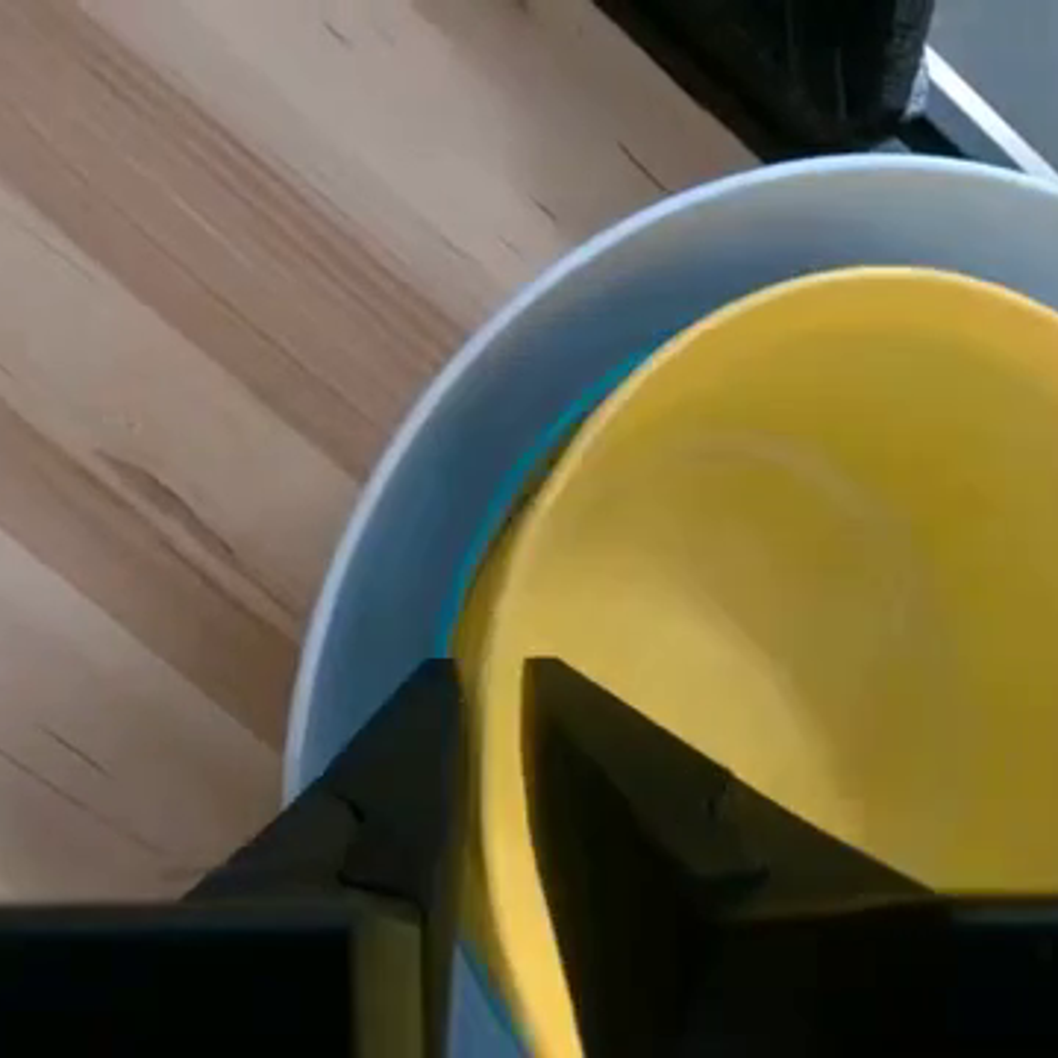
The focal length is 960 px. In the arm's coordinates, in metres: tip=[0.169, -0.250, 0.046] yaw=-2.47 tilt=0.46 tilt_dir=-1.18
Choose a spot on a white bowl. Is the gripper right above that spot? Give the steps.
White bowl: pixel (424, 530)
Where the gripper would land: (424, 665)
Offset right in the picture ≈ -0.007 m
Offset up in the picture ≈ 0.020 m
Picture right, in the arm's axes = (cos(yaw), sin(yaw)) = (cos(-2.47), sin(-2.47)) = (-0.783, -0.622)
Picture up, in the arm's axes = (-sin(yaw), cos(yaw)) = (0.622, -0.783)
Move = offset right × picture right + offset up × picture up = -0.007 × (-0.783, -0.622) + 0.020 × (0.622, -0.783) = (0.018, -0.011) m
New position = tip + move = (0.169, -0.250) + (0.018, -0.011) = (0.187, -0.261) m
Distance to move = √(0.018² + (-0.011)²) = 0.021 m
Lined up (within 0.02 m)? 0.021 ≥ 0.02, so no
